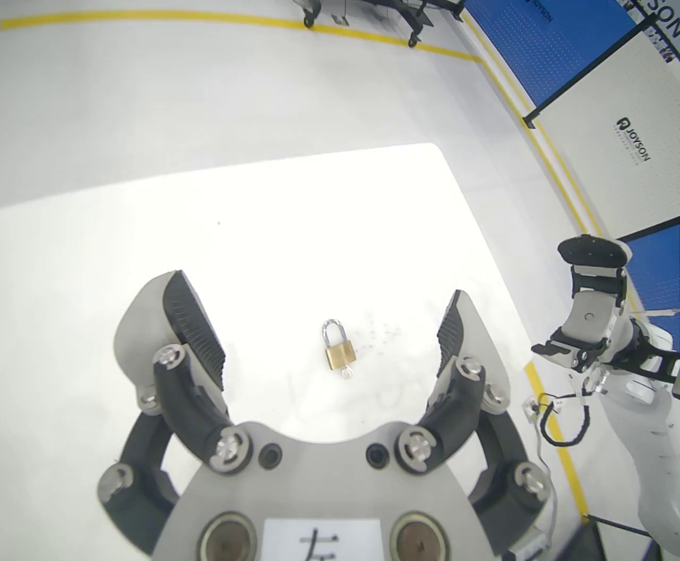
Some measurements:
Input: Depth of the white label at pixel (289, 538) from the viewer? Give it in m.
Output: Somewhere near 0.045 m.
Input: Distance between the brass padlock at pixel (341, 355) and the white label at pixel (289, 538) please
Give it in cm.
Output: Roughly 36.4 cm in a straight line.
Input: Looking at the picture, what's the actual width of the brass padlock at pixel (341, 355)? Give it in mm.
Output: I'd estimate 44 mm.
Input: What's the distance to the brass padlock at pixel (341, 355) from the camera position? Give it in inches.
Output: Around 15.8 in.
